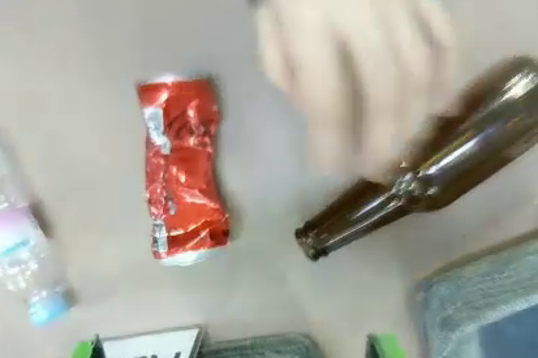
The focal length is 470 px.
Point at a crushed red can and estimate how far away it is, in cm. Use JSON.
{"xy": [190, 220], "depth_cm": 31.3}
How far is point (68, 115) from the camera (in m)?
0.369
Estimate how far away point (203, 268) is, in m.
0.359
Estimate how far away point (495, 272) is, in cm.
25.4
